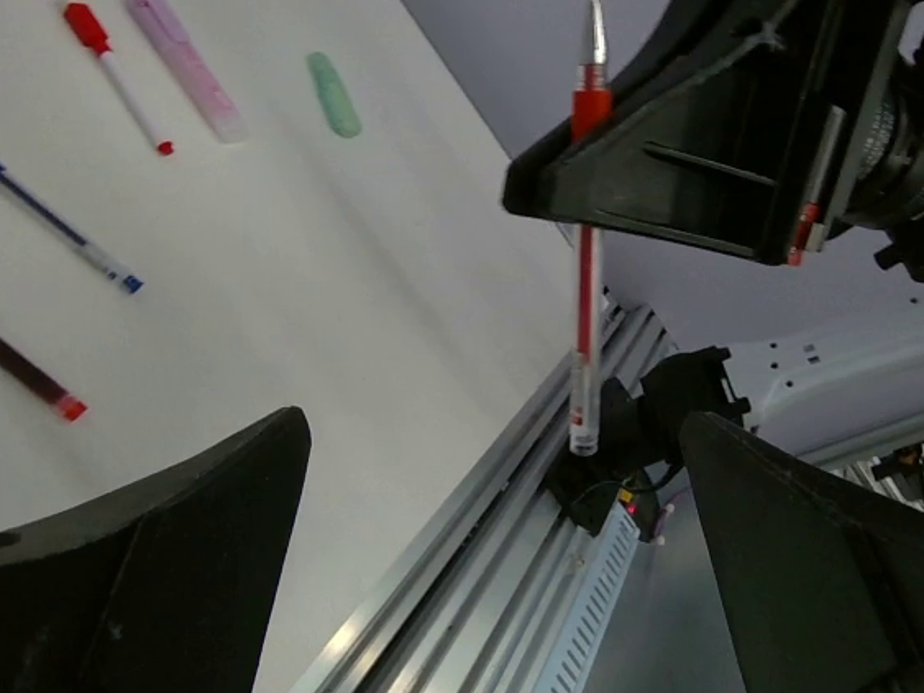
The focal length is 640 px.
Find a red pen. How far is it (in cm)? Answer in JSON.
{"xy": [81, 15], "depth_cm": 39.8}
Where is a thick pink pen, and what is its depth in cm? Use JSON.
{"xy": [146, 5], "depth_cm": 43.8}
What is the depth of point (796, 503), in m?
0.093
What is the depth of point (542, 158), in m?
0.177
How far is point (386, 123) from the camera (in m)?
0.612
